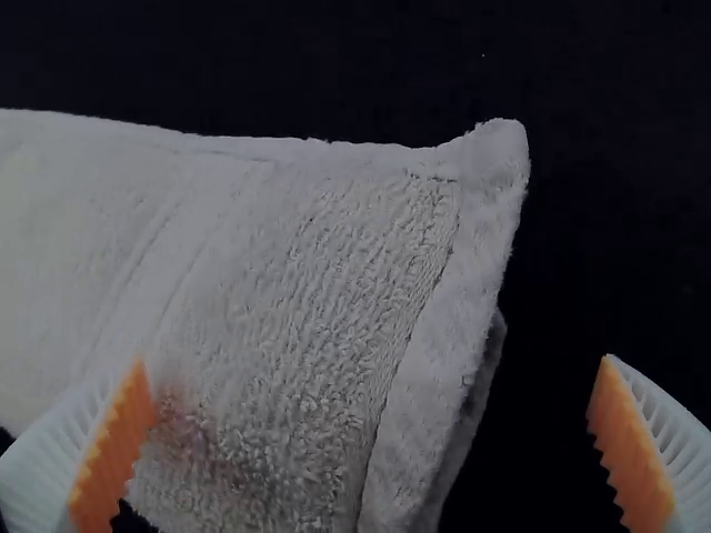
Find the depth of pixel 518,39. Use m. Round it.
0.18 m
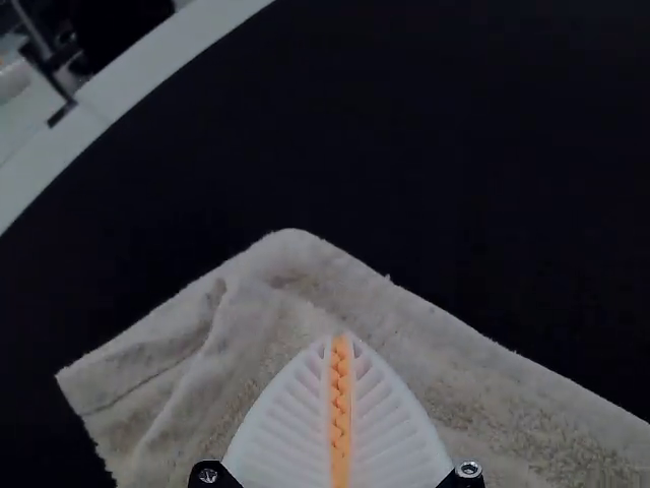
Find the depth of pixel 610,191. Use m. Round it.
0.21 m
